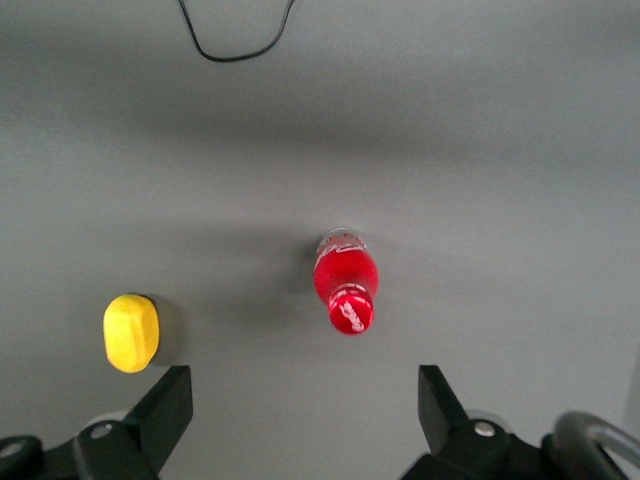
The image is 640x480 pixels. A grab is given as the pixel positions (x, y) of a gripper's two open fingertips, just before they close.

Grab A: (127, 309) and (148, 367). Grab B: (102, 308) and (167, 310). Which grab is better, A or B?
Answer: B

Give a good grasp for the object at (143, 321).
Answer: [[115, 291], [158, 364]]

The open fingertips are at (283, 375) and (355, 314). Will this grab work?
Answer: No

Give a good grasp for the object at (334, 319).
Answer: [[311, 296], [386, 281]]

